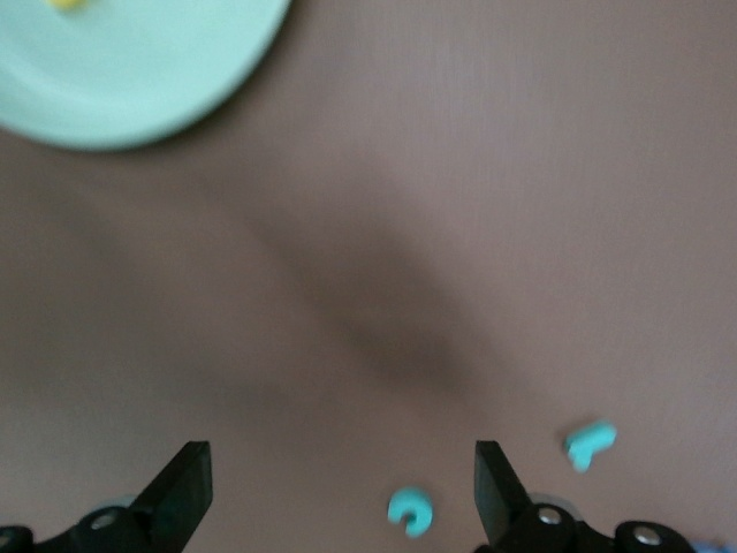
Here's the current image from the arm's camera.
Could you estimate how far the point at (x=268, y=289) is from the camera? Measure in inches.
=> That's 9.1 inches.
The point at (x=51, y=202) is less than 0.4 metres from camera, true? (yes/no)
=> Yes
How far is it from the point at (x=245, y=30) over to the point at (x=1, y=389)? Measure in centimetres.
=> ~24.4 centimetres
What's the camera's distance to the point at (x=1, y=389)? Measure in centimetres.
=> Approximately 25.7 centimetres.
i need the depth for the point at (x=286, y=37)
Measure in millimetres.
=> The depth is 201 millimetres.
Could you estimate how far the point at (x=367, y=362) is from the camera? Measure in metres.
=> I'd say 0.239 metres.
